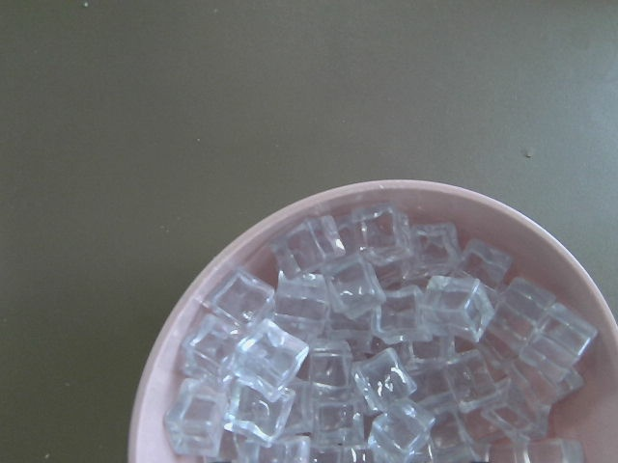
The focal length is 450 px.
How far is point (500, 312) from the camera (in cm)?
20.4
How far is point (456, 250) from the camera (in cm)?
20.5
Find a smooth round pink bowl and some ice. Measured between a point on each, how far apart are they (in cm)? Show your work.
Smooth round pink bowl: pixel (586, 417), depth: about 20.0 cm
Ice: pixel (268, 357), depth: about 19.6 cm
Gap in the image plane: about 14.5 cm
Depth gap = 20.0 - 19.6 = 0.4 cm
Total distance = sqrt(gap in the image plane^2 + depth gap^2) = sqrt(14.5^2 + 0.4^2) = 14.5 cm
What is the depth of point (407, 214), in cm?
19.9
